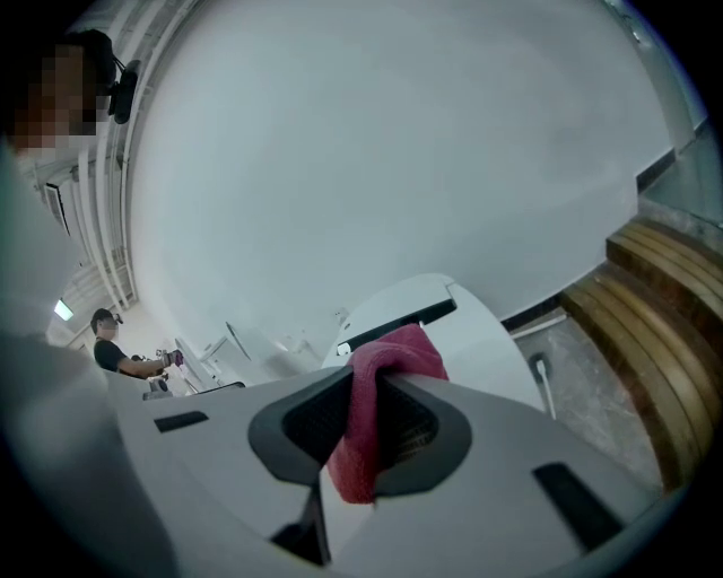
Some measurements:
(1) what is distance of point (287, 234) to the camera
A. 620 millimeters B. 334 millimeters
Solution: A
(2) what is distance of point (484, 246) to the camera
A. 493 millimeters B. 232 millimeters
Solution: A
(3) what is distance of point (245, 343) to the camera
A. 1114 millimeters B. 1609 millimeters
Solution: A
(4) what is distance of point (452, 343) to the camera
A. 265 millimeters B. 155 millimeters
Solution: A
